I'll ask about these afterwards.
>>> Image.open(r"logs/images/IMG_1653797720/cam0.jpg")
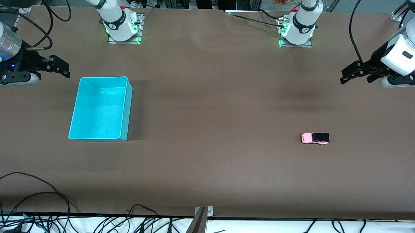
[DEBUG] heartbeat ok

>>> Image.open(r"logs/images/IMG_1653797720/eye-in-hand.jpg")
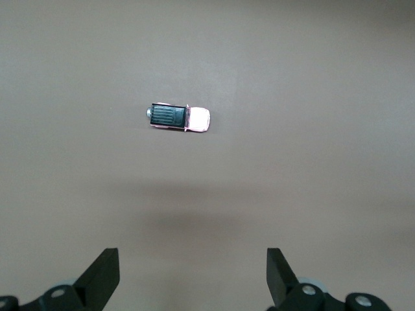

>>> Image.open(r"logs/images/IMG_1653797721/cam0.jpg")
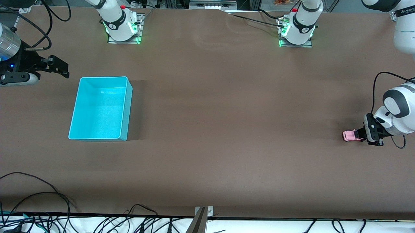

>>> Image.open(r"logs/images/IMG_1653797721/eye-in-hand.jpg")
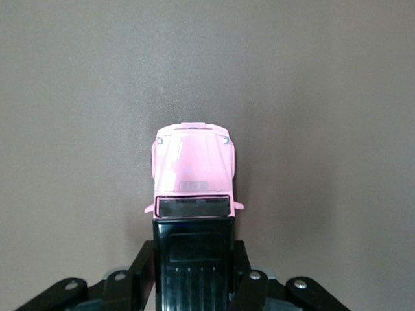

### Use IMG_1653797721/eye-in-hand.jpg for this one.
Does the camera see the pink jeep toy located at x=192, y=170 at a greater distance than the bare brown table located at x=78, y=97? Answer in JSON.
{"value": false}

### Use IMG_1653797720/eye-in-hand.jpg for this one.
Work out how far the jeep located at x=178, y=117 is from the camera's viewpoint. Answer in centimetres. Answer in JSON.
{"value_cm": 52.6}

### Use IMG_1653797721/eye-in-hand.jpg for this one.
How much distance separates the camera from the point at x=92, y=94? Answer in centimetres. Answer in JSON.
{"value_cm": 17.1}

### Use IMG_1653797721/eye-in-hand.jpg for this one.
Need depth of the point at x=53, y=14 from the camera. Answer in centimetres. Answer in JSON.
{"value_cm": 16.9}

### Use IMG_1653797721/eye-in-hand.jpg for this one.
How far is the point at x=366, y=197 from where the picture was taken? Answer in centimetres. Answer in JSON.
{"value_cm": 17.9}

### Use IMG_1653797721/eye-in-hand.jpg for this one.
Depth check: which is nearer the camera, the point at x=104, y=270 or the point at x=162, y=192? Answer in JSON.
{"value": "point at x=162, y=192"}

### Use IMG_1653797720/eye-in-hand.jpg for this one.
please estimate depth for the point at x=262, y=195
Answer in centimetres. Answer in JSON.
{"value_cm": 58.6}

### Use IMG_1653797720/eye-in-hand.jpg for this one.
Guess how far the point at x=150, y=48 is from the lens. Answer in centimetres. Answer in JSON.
{"value_cm": 53.3}

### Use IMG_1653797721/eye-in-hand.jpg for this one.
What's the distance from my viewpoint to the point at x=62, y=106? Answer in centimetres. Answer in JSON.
{"value_cm": 17.2}

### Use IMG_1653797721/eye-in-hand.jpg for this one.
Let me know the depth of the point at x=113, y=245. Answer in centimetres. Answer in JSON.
{"value_cm": 17.5}

